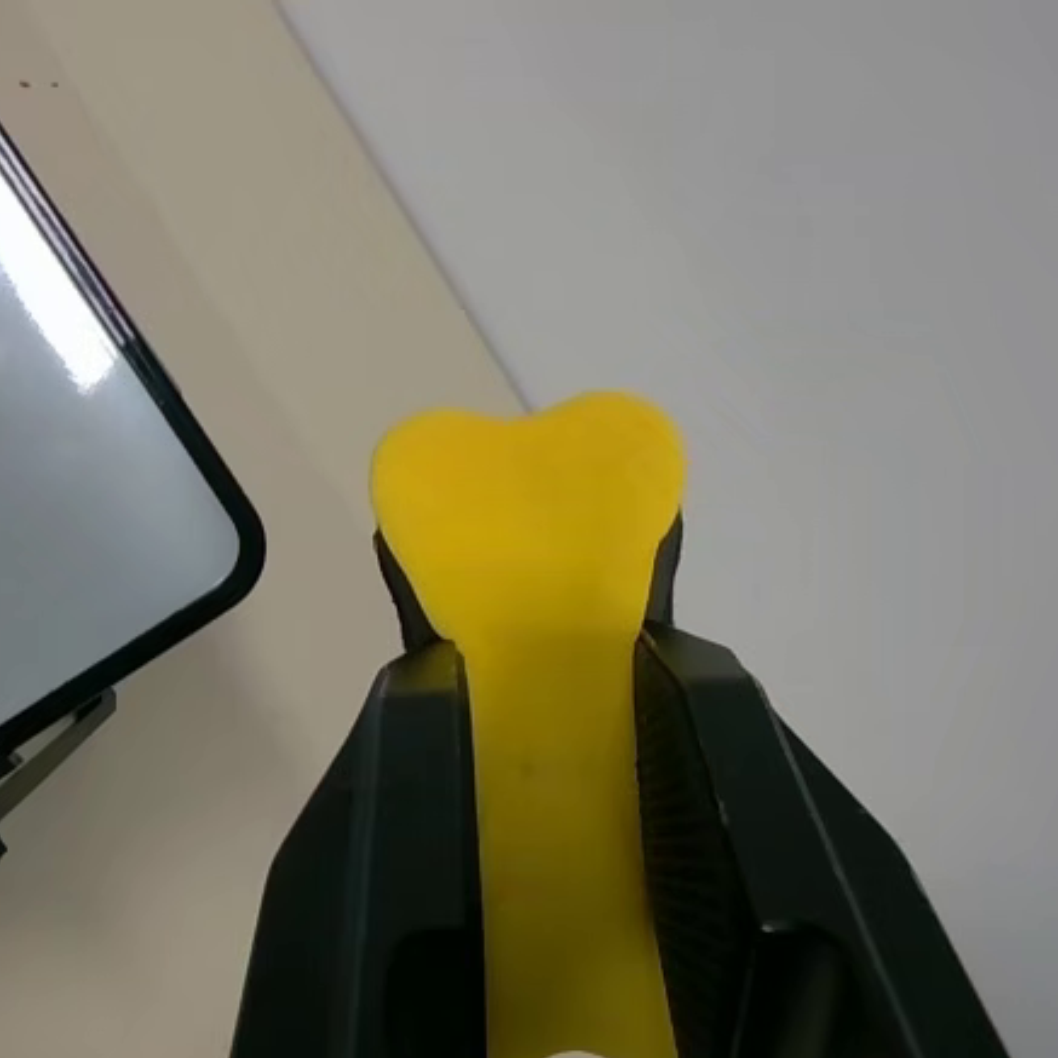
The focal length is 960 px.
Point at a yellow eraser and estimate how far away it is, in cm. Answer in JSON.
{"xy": [526, 499], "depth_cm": 10.1}
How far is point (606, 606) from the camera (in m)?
0.10
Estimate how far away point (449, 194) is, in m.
0.38
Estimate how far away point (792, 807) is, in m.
0.07
